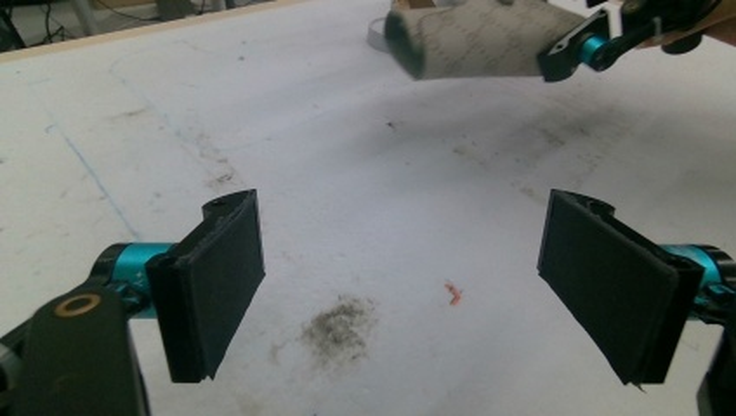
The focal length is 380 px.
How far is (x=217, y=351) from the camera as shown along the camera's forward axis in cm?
7.8

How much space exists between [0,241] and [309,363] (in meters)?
0.156

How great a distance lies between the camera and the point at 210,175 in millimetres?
215

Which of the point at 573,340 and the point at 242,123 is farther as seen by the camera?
the point at 242,123

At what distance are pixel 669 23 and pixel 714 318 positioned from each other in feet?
0.660

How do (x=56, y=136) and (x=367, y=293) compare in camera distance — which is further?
(x=56, y=136)

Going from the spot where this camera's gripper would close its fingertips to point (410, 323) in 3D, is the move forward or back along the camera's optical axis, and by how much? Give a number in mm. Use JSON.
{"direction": "forward", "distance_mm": 46}

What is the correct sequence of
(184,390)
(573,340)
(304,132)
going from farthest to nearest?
(304,132)
(573,340)
(184,390)

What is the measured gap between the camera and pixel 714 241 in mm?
209

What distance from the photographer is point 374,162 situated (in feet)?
0.773

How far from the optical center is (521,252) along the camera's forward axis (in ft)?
0.633

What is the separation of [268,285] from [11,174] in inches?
6.40

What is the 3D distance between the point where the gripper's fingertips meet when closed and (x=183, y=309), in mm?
63

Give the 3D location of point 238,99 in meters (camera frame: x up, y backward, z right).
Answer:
(0.080, -0.276, -0.095)

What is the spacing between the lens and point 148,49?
0.324 m

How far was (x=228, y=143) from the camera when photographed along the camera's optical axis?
23.8 centimetres

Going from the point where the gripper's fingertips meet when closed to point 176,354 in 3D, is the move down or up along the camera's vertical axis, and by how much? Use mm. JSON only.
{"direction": "down", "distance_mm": 21}

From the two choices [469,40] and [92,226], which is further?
[469,40]

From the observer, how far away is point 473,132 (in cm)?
26.9

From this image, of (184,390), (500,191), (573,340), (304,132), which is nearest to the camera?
(184,390)

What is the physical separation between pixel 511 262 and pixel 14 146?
288 mm

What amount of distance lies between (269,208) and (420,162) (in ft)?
0.323

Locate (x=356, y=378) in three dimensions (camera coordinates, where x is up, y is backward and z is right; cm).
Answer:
(-6.5, -14.2, -0.4)

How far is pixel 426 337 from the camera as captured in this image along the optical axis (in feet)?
0.513

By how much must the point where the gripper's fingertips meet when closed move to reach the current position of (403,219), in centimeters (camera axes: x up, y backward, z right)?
(0.2, -8.9, 0.9)

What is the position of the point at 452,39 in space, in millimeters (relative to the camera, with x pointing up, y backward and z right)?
(91, -202, 45)

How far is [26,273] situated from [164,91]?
16.3 cm
